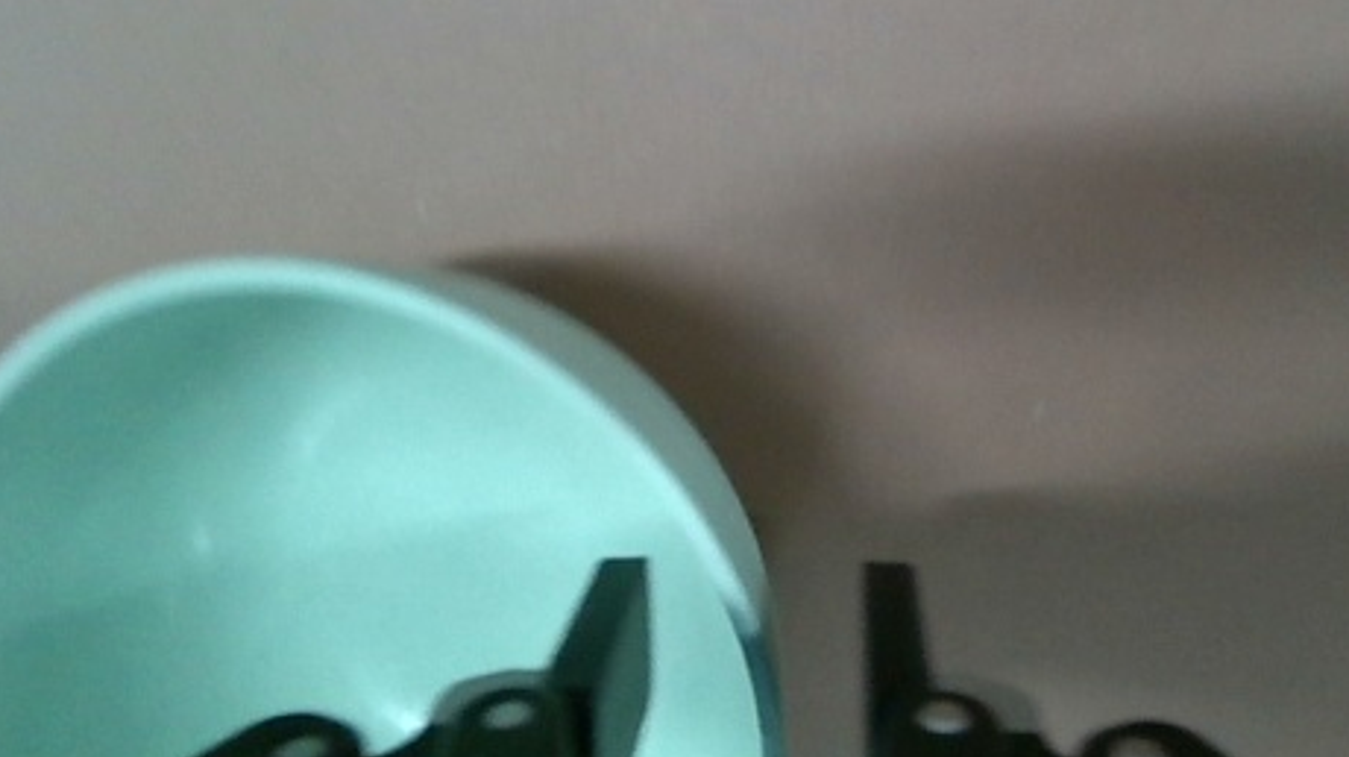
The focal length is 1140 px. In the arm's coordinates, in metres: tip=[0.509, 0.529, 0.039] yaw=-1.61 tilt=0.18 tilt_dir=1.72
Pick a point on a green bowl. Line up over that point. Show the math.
Green bowl: pixel (244, 491)
Where the gripper would land: (759, 629)
Error right in the picture ≈ -0.105 m
Error up in the picture ≈ 0.003 m
Picture right, in the arm's axes = (cos(yaw), sin(yaw)) = (cos(-1.61), sin(-1.61)) = (-0.039, -0.999)
Picture up, in the arm's axes = (-sin(yaw), cos(yaw)) = (0.999, -0.039)
Move = error right × picture right + error up × picture up = -0.105 × (-0.039, -0.999) + 0.003 × (0.999, -0.039) = (0.007, 0.105) m
Target = tip + move = (0.509, 0.529) + (0.007, 0.105) = (0.516, 0.634) m
Distance to move = √(0.007² + 0.105²) = 0.105 m
Lined up to begin with (within 0.02 m)? 0.105 ≥ 0.02, so no
